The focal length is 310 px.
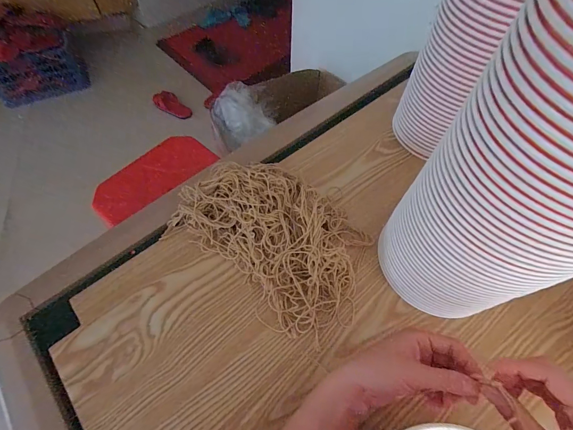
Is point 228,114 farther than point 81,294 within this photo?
Yes

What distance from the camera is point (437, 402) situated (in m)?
0.29

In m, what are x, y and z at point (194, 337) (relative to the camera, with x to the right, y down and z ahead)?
(-0.113, 0.151, 0.377)

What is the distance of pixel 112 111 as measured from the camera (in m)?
1.10

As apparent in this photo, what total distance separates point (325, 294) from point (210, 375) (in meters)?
0.17

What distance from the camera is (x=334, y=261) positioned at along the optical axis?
15.44 inches

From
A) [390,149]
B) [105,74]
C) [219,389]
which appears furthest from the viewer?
[105,74]

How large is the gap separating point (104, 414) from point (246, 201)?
0.945 feet

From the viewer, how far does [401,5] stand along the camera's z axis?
818mm

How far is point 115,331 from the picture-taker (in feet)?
1.24

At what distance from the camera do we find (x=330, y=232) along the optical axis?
1.391 feet

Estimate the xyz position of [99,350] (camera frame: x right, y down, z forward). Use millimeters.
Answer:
(-223, 162, 365)

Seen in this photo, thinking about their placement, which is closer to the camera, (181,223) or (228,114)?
(181,223)

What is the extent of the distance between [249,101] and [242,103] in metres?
0.03

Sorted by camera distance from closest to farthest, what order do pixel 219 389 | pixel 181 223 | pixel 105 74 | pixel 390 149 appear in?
pixel 219 389 → pixel 181 223 → pixel 390 149 → pixel 105 74

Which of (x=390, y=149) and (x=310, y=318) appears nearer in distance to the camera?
(x=310, y=318)

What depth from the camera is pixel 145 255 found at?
0.43 m

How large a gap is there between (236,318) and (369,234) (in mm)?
218

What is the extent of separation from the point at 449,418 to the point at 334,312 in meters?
0.15

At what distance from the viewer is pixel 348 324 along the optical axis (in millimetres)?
383

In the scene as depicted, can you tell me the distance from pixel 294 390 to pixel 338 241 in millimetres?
193

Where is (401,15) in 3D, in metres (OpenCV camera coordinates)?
(0.313, -0.544, 0.833)

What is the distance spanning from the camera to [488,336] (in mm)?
379
